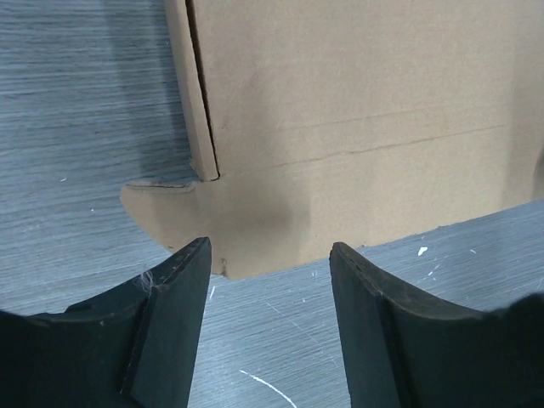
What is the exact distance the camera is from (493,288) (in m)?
0.343

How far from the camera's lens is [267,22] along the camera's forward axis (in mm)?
136

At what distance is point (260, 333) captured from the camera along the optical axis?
0.836 ft

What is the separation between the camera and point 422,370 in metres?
0.061

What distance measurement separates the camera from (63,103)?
0.562 ft

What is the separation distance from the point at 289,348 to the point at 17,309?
18.8cm

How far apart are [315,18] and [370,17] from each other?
0.090ft

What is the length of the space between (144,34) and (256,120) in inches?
3.37

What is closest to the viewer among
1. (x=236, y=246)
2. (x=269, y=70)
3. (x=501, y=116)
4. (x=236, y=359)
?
(x=269, y=70)

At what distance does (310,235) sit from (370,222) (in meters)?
0.036

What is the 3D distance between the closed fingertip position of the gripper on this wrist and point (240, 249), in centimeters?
2.2

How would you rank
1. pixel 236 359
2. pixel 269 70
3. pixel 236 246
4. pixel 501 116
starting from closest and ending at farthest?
pixel 269 70
pixel 236 246
pixel 501 116
pixel 236 359

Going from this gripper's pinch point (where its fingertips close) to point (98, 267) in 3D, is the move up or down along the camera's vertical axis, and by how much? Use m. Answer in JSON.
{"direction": "down", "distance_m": 0.020}

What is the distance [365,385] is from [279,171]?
96mm

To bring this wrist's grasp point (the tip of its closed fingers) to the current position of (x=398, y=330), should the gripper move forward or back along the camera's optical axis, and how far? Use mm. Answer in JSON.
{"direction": "back", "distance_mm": 80}

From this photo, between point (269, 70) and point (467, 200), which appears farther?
point (467, 200)

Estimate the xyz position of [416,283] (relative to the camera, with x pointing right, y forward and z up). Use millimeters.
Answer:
(131, 300, -71)

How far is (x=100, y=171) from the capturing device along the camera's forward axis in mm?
186

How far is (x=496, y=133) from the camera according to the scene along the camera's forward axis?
19.5 centimetres

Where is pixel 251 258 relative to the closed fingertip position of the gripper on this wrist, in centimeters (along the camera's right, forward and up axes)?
(-0.8, 1.9, -1.0)

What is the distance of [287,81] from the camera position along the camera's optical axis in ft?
0.479

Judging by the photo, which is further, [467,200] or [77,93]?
[467,200]

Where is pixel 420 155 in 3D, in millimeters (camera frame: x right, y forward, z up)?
(81, 181, 27)

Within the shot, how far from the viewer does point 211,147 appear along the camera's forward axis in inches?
5.74

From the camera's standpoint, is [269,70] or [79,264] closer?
[269,70]

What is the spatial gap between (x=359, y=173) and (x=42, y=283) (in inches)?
7.50

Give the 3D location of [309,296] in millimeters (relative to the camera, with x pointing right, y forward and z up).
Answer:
(29, 262, -71)
